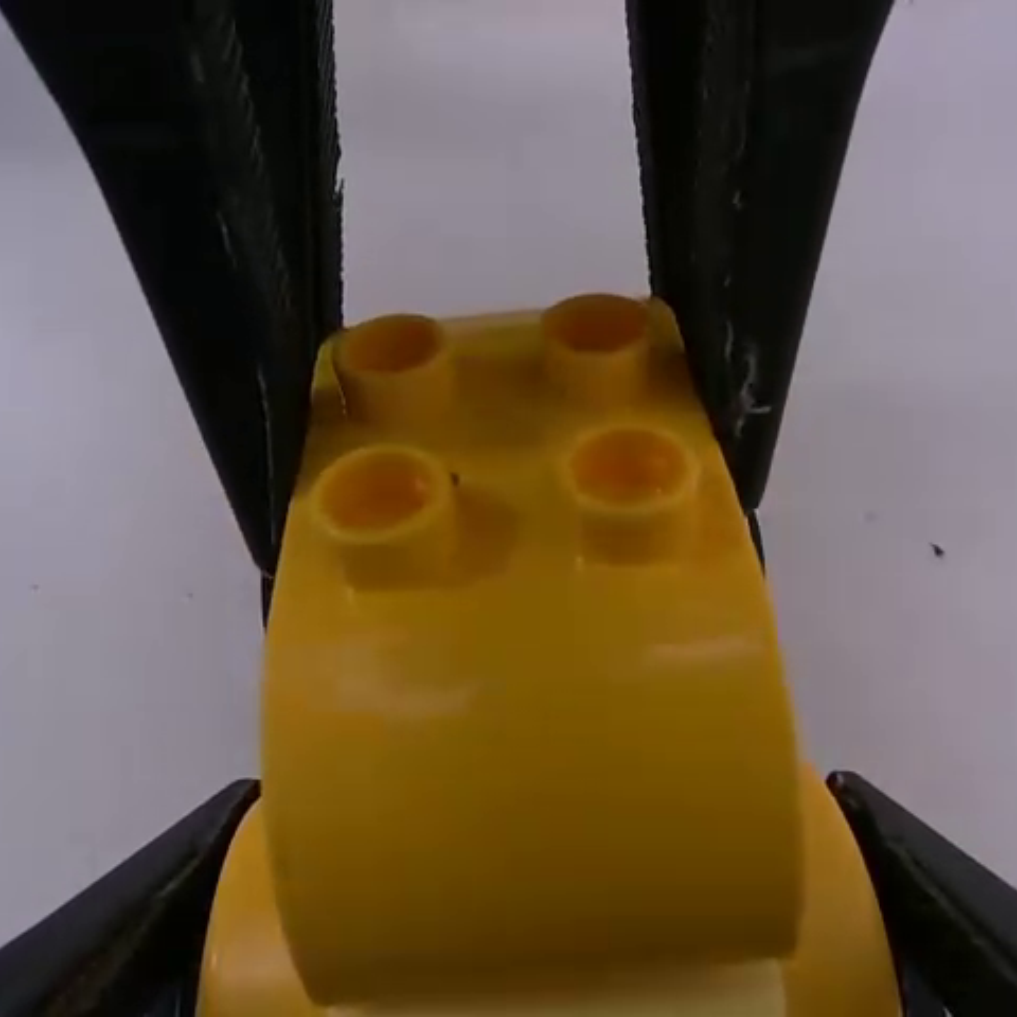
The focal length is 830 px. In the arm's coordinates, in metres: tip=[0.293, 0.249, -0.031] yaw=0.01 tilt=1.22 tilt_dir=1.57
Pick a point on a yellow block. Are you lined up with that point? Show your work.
Yellow block: pixel (528, 736)
Where the gripper would land if lowered vertically: (548, 822)
Offset right in the picture ≈ -0.002 m
Offset up in the picture ≈ -0.015 m (measured in the arm's xy plane; from this camera angle, the point appears above the landing spot)
Picture right, in the arm's axes = (cos(yaw), sin(yaw)) = (cos(0.01), sin(0.01)) = (1.000, 0.010)
Picture up, in the arm's axes = (-sin(yaw), cos(yaw)) = (-0.010, 1.000)
Move = offset right × picture right + offset up × picture up = -0.002 × (1.000, 0.010) + (-0.015) × (-0.010, 1.000) = (-0.002, -0.015) m
Goal = tip + move = (0.293, 0.249) + (-0.002, -0.015) = (0.291, 0.234) m
Distance to move = √((-0.002)² + (-0.015)²) = 0.015 m
Lined up (within 0.02 m)? 0.015 < 0.02, so yes
